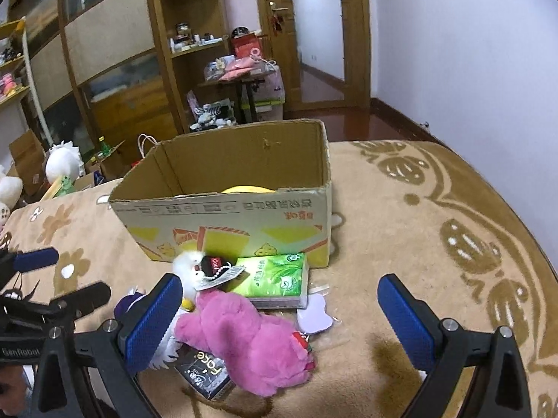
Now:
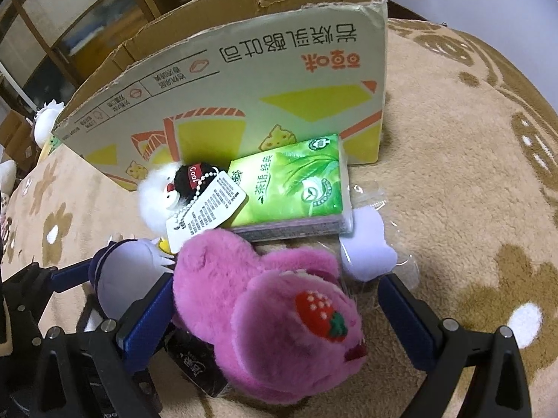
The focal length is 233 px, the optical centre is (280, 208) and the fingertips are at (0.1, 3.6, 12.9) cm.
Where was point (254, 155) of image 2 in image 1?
[253, 258]
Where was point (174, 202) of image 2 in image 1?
[202, 278]
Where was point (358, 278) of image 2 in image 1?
[307, 331]
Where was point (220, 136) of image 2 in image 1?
[232, 243]
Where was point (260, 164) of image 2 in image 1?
[257, 265]
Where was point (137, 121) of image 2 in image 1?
[182, 222]
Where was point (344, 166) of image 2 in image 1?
[306, 270]
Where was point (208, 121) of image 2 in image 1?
[227, 234]
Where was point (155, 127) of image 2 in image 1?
[192, 229]
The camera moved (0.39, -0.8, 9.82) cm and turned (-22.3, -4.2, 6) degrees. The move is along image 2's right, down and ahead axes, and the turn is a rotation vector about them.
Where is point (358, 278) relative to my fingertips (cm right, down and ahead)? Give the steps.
Match in image 1: (307, 331)
Lens distortion: too large to triangulate
Depth by eye ≈ 11.0 cm
Right of the camera ≈ 4.0 cm
Down from the camera ≈ 3.6 cm
From the fingertips = (right, down, depth) - fingertips = (4.0, 3.6, 11.0) - (0.1, 3.6, 12.9) = (3.9, 0.0, -1.9) cm
Is that point where the fingertips would close? maybe
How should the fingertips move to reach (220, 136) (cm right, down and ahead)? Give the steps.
Match in image 1: (232, 243)
Lens distortion: too large to triangulate
Depth by eye ≈ 13.2 cm
Right of the camera ≈ -3.6 cm
Down from the camera ≈ -4.4 cm
From the fingertips = (right, down, depth) - fingertips = (-3.6, -4.4, 13.2) - (0.1, 3.6, 12.9) = (-3.7, -8.0, 0.3) cm
Is that point where the fingertips would close? no
